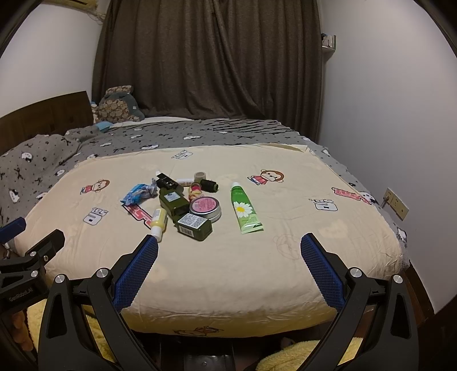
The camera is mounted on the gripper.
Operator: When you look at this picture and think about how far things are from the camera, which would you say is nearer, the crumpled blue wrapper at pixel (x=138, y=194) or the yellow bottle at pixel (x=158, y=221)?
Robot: Closer: the yellow bottle
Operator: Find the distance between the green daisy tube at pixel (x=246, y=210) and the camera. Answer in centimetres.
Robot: The green daisy tube at pixel (x=246, y=210) sits about 37.9cm away.
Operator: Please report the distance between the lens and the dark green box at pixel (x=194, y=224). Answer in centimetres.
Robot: I'd estimate 31.5cm.
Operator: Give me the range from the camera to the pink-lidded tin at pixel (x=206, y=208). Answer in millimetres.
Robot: 360mm from the camera.
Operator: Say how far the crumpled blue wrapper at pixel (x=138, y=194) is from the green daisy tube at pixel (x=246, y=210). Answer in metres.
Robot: ~0.266m
